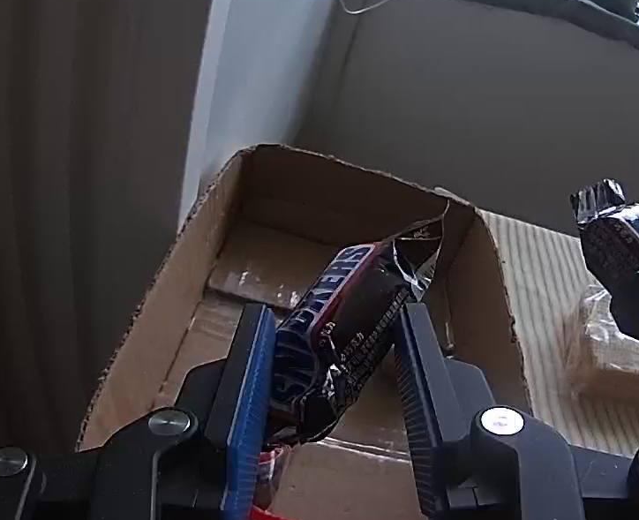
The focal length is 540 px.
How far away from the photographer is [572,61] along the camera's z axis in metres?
0.753

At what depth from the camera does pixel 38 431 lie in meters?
0.415

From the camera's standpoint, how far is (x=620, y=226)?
136 millimetres

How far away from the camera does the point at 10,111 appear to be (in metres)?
0.230

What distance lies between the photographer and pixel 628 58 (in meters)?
0.731

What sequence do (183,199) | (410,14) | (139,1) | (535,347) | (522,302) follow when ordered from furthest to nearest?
(410,14) > (522,302) > (535,347) > (183,199) > (139,1)

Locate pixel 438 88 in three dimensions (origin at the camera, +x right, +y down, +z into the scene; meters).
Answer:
(0.189, -0.269, 0.818)

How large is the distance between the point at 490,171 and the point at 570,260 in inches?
18.46

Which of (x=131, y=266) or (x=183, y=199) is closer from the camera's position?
(x=183, y=199)

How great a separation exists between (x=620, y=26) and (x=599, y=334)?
63.4cm

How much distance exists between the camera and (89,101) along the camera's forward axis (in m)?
0.219

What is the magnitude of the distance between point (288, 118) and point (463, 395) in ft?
1.877

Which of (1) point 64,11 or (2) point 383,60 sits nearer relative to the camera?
(1) point 64,11

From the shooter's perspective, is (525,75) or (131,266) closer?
(131,266)

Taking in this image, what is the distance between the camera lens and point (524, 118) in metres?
0.820

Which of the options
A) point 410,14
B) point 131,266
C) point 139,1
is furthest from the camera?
point 410,14

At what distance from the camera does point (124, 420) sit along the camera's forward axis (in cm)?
20.2

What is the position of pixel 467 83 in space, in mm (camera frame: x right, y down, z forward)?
(235, -275, 804)

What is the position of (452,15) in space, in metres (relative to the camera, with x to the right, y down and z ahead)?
(0.203, -0.368, 0.749)

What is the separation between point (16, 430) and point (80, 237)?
257mm

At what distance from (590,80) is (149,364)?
80.7cm

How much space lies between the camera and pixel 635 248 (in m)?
0.134

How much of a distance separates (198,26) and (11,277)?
0.683 feet
